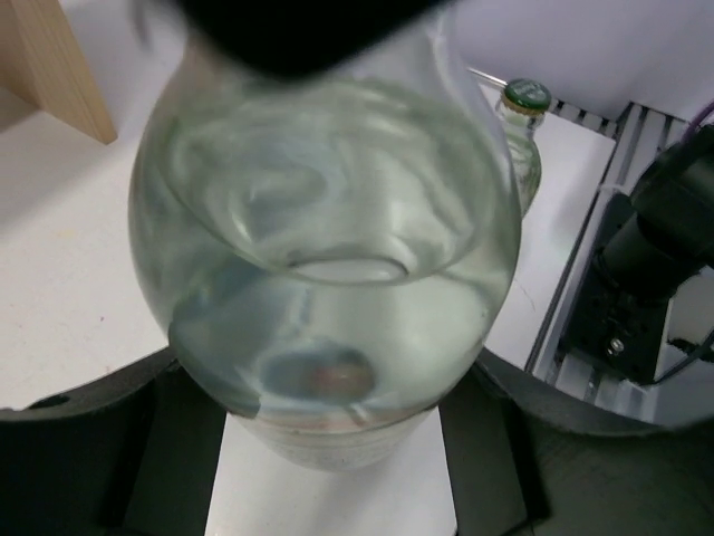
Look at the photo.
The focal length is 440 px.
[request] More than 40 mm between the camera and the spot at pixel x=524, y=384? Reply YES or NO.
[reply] YES
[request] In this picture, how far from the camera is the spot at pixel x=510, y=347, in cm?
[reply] 34.2 cm
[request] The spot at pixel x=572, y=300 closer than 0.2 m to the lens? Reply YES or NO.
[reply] NO
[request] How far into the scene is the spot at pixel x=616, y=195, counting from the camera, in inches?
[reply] 17.1 in
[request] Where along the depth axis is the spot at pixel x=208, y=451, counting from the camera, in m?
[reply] 0.113 m
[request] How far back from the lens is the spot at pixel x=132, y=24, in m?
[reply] 0.542 m
